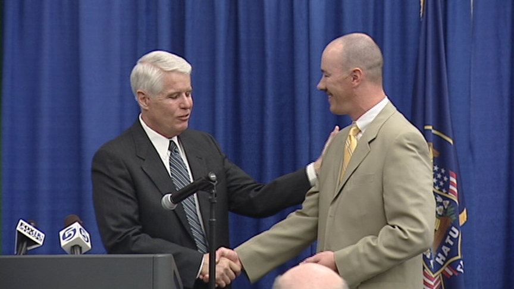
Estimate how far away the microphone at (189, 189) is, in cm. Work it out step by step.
Opposite edges: (161, 205), (216, 178)
True size across the view ≈ 20.2 cm
Size in the image = √((216 - 161)² + (205 - 178)²) = 61 px
Focal length ≈ 1620 px
Depth = focal length · true size / size in the image = 1620 · 20.2 / 61 = 536.5 cm
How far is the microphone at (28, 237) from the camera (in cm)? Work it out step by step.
Opposite edges: (21, 219), (21, 255)
True size across the view ≈ 11.7 cm
Size in the image = 255 - 219 = 36 px
Depth = focal length · true size / size in the image = 1620 · 11.7 / 36 = 526.5 cm
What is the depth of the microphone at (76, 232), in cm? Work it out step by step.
Opposite edges: (75, 214), (75, 254)
True size across the view ≈ 13.3 cm
Size in the image = 254 - 214 = 40 px
Depth = focal length · true size / size in the image = 1620 · 13.3 / 40 = 538.6 cm
